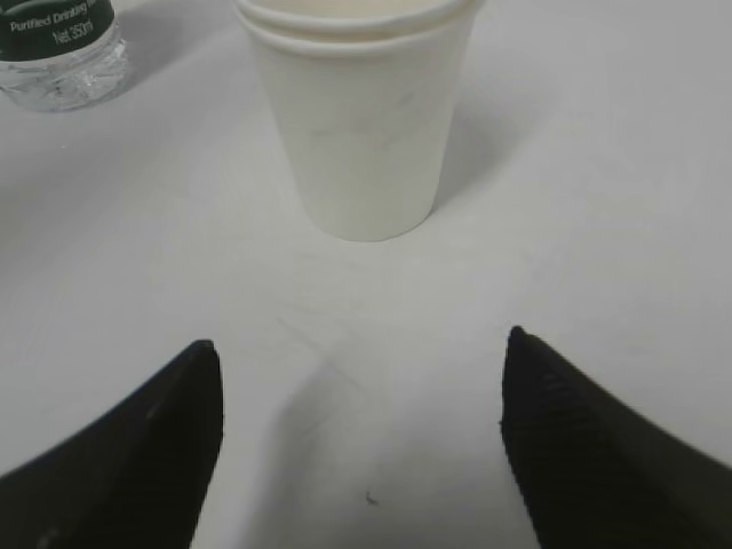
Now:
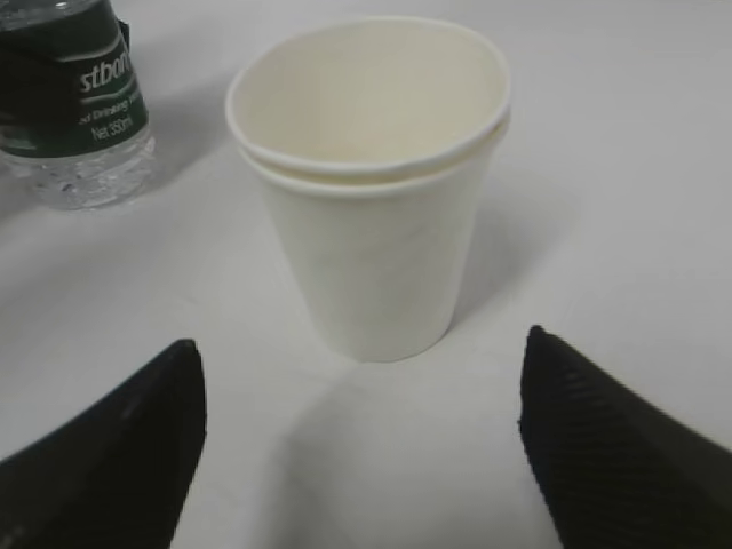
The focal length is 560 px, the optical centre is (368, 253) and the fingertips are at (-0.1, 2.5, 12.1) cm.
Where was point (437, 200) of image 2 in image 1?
[426, 63]
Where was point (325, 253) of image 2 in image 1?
[318, 124]
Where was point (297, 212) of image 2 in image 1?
[293, 77]
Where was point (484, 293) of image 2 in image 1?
[464, 181]
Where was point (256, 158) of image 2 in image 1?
[251, 18]
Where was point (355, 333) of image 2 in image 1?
[345, 212]
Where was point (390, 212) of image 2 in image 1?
[383, 73]
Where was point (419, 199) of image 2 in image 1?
[410, 60]
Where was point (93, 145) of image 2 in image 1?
[57, 49]
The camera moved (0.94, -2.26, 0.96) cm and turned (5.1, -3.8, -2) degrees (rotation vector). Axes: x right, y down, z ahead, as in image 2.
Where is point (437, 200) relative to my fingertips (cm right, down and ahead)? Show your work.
In image 1: (426, 63)
Lens distortion: small
Corrected for the turn = (426, 63) rotated by (-5.1, 3.8, 2) degrees = (468, 118)
Parallax in y = 118 - 200 = -82 px
Pixels from centre = 118 - 253 = -135 px
Depth = (focal length · move down - pixels from centre · move ahead) / parallax = (560 · (-2.26) - (-135) · 0.96) / (-82) = (-1265.6 - (-129.6)) / (-82) = -1136 / (-82) = 13.9 cm
Right of the camera = (x - centre x) · depth / focal length = (437 - 368) · 13.9 / 560 = 1.7 cm
Down from the camera = (y - centre y) · depth / focal length = (200 - 253) · 13.9 / 560 = -1.3 cm
Offset = (right, down, depth) - fingertips = (1.7, -1.3, 13.9) - (-0.1, 2.5, 12.1) = (1.8, -3.8, 1.8) cm
Between the fingers? no
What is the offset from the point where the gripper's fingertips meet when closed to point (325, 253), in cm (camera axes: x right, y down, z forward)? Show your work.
In image 1: (318, 124)
Lens distortion: small
Corrected for the turn = (318, 124) rotated by (-5.1, 3.8, 2) degrees = (359, 175)
Parallax in y = 175 - 253 = -78 px
Pixels from centre = 175 - 253 = -78 px
Depth = (focal length · move down - pixels from centre · move ahead) / parallax = (560 · (-2.26) - (-78) · 0.96) / (-78) = (-1265.6 - (-74.88)) / (-78) = -1190.72 / (-78) = 15.3 cm
Right of the camera = (x - centre x) · depth / focal length = (325 - 368) · 15.3 / 560 = -1.2 cm
Down from the camera = (y - centre y) · depth / focal length = (253 - 253) · 15.3 / 560 = 0.0 cm
Offset = (right, down, depth) - fingertips = (-1.2, 0.0, 15.3) - (-0.1, 2.5, 12.1) = (-1.1, -2.5, 3.2) cm
Between the fingers? no
